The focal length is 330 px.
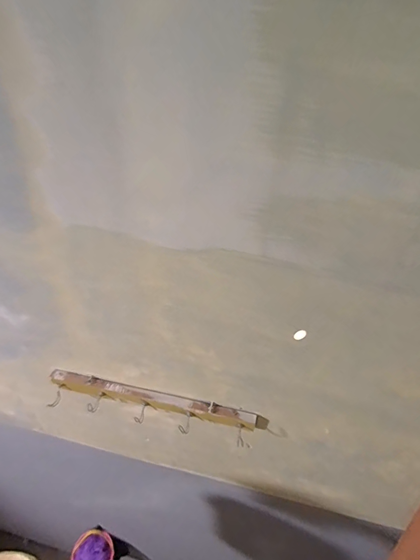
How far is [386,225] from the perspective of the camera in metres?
0.324

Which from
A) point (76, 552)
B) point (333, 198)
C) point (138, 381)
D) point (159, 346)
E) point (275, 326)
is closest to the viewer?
point (333, 198)

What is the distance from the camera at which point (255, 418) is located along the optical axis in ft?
1.898

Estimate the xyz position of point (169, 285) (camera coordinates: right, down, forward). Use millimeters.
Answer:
(-55, 7, 444)

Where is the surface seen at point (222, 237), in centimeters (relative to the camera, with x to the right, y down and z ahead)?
(1.4, -4.8, 37.4)

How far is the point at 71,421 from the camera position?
76.5 centimetres

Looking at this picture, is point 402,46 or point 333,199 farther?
point 333,199

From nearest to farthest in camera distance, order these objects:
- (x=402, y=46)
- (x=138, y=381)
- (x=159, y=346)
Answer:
(x=402, y=46) < (x=159, y=346) < (x=138, y=381)

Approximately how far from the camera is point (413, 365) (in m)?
0.436

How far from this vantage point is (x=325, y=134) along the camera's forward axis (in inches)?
11.38

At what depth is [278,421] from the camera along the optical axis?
0.580 metres

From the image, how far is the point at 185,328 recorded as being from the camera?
0.485 meters

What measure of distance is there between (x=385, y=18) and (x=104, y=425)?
2.649 ft

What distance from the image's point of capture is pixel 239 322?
44.7 cm

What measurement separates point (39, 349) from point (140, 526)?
1.033 m

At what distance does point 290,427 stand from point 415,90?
0.525m

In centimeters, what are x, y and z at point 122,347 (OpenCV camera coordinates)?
(-14.8, 11.4, 55.4)

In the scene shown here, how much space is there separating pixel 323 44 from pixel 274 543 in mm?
1155

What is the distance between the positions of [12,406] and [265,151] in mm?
856

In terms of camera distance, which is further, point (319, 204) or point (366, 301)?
point (366, 301)

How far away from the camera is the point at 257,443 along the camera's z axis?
0.656 metres

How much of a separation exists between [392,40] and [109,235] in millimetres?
326

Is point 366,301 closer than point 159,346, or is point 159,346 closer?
point 366,301
